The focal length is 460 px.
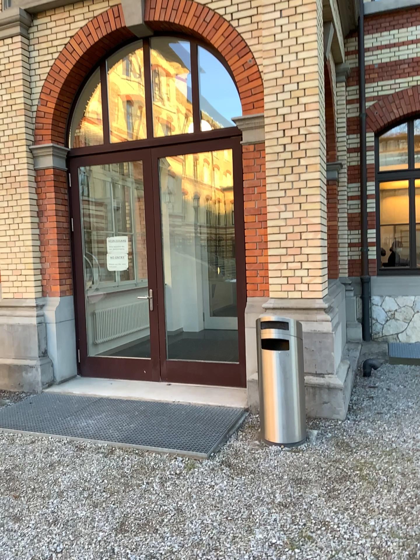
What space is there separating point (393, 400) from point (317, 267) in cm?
158

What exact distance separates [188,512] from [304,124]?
344cm

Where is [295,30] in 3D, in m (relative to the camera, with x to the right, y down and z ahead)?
(0.81, -2.29, 4.37)

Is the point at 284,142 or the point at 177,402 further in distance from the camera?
the point at 177,402

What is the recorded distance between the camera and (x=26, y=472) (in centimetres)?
340

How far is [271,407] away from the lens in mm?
3711

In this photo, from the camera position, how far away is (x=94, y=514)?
9.27 feet

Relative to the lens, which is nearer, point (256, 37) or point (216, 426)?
point (216, 426)

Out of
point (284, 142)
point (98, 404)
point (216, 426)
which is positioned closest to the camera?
point (216, 426)

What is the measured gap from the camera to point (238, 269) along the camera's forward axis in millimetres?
4855

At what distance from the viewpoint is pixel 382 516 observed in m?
2.72

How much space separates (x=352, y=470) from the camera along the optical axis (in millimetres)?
3275

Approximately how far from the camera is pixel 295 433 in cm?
375

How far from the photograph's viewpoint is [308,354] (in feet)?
14.2

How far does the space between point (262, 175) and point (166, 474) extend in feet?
9.39

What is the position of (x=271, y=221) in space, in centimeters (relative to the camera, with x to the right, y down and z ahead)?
(61, -52, 454)

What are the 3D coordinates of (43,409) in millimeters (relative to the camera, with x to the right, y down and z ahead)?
(-1661, 1358, 4660)

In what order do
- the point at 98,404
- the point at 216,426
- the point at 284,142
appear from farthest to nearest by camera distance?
the point at 98,404, the point at 284,142, the point at 216,426

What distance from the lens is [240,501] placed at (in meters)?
2.93

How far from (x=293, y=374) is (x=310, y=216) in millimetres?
1529

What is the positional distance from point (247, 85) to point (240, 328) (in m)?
2.48

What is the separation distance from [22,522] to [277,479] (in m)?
1.64
